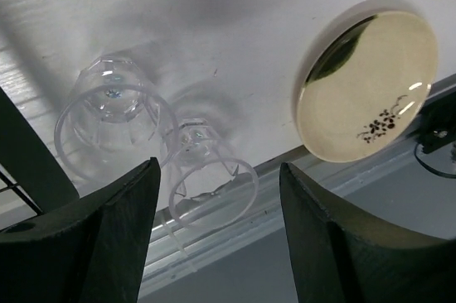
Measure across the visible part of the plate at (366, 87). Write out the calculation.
Actual size ≈ 15.2 cm
Edge pixels: (311, 152), (424, 20)
Apparent size = √((424 − 311)² + (152 − 20)²) = 174 px
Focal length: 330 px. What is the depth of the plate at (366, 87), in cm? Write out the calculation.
Distance = focal length × actual size ÷ apparent size = 330 × 15.2 ÷ 174 = 28.8 cm
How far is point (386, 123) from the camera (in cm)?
34.2
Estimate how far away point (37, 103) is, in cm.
22.0
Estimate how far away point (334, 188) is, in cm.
37.9
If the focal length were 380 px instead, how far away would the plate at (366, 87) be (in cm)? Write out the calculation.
Distance = focal length × actual size ÷ apparent size = 380 × 15.2 ÷ 174 = 33.2 cm
